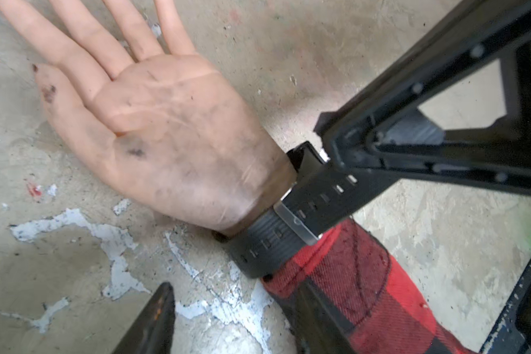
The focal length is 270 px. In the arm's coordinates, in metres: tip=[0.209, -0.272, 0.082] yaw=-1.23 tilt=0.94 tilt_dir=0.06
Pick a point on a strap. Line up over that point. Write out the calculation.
Strap: at (271, 242)
Spot straight below the gripper: (193, 289)
Offset right in the picture ~ 0.023 m
Offset up in the picture ~ 0.020 m
Picture right, in the arm's axes = (cos(yaw), sin(yaw)) = (cos(-1.23), sin(-1.23)) = (0.334, -0.942)
Picture up, in the arm's axes = (-sin(yaw), cos(yaw)) = (0.942, 0.334)
Move = offset right * picture right + offset up * picture up = 0.023 * (0.334, -0.942) + 0.020 * (0.942, 0.334) = (0.027, -0.015) m
Goal = tip + move = (0.209, -0.272) + (0.027, -0.015) = (0.236, -0.287) m
Distance to move = sqrt(0.027**2 + (-0.015)**2) = 0.031 m
Lined up to begin with (within 0.02 m)? 0.031 >= 0.02, so no
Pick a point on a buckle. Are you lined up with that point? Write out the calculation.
Buckle: at (297, 222)
Spot straight below the gripper: (193, 289)
Offset right in the picture ~ 0.030 m
Offset up in the picture ~ 0.028 m
Picture right, in the arm's axes = (cos(yaw), sin(yaw)) = (cos(-1.23), sin(-1.23)) = (0.334, -0.942)
Picture up, in the arm's axes = (-sin(yaw), cos(yaw)) = (0.942, 0.334)
Move = offset right * picture right + offset up * picture up = 0.030 * (0.334, -0.942) + 0.028 * (0.942, 0.334) = (0.036, -0.019) m
Goal = tip + move = (0.209, -0.272) + (0.036, -0.019) = (0.245, -0.291) m
Distance to move = sqrt(0.036**2 + (-0.019)**2) = 0.041 m
Lined up (within 0.02 m)? 0.041 >= 0.02, so no
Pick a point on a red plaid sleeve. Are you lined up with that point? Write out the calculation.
Red plaid sleeve: at (376, 297)
Spot straight below the gripper: (193, 289)
Offset right in the picture ~ 0.070 m
Offset up in the picture ~ -0.002 m
Picture right, in the arm's axes = (cos(yaw), sin(yaw)) = (cos(-1.23), sin(-1.23)) = (0.334, -0.942)
Picture up, in the arm's axes = (-sin(yaw), cos(yaw)) = (0.942, 0.334)
Move = offset right * picture right + offset up * picture up = 0.070 * (0.334, -0.942) + (-0.002) * (0.942, 0.334) = (0.021, -0.067) m
Goal = tip + move = (0.209, -0.272) + (0.021, -0.067) = (0.230, -0.339) m
Distance to move = sqrt(0.021**2 + (-0.067)**2) = 0.070 m
Lined up (within 0.02 m)? 0.070 >= 0.02, so no
